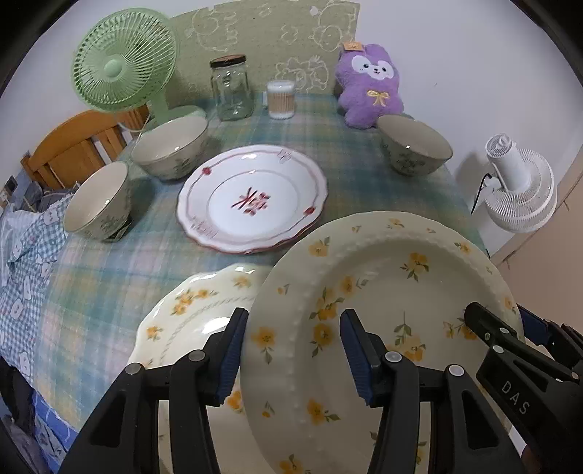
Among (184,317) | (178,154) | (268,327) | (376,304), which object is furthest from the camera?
(178,154)

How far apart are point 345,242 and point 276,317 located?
0.06 meters

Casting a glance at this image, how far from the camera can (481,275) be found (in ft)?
0.41

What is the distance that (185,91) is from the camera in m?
0.42

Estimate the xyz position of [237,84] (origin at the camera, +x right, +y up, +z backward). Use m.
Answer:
(-0.106, 0.315, -0.319)

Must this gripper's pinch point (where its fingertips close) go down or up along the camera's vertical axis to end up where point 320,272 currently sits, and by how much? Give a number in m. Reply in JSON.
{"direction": "up", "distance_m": 0.025}

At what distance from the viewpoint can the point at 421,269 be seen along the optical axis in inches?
5.70

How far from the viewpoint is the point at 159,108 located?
34.4 cm

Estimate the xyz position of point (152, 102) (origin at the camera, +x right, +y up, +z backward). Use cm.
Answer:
(-30.0, 32.3, -32.2)

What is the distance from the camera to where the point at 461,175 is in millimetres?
595

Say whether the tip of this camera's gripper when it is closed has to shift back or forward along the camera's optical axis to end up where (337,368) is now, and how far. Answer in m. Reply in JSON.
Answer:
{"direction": "back", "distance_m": 0.019}

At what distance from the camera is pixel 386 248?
0.464 feet

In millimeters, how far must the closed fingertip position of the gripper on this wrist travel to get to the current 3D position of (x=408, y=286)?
84

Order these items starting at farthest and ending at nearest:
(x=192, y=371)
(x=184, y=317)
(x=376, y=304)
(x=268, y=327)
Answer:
(x=184, y=317), (x=376, y=304), (x=268, y=327), (x=192, y=371)

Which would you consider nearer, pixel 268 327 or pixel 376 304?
pixel 268 327

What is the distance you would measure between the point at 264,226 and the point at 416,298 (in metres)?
0.17

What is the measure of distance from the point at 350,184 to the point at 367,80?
0.795 ft

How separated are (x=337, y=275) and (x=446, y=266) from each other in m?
0.09

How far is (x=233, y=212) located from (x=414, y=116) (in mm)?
549

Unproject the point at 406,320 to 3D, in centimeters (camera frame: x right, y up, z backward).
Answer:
(7.7, -4.5, -13.4)

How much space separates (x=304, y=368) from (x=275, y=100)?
43.9cm

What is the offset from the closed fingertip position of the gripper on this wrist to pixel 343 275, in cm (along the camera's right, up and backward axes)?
(3.0, 2.2, -0.2)

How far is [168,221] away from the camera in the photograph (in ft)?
0.85

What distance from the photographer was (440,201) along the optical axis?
0.29m

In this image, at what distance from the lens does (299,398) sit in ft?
0.29

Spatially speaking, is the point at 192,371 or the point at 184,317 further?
the point at 184,317

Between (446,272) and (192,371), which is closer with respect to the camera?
(192,371)
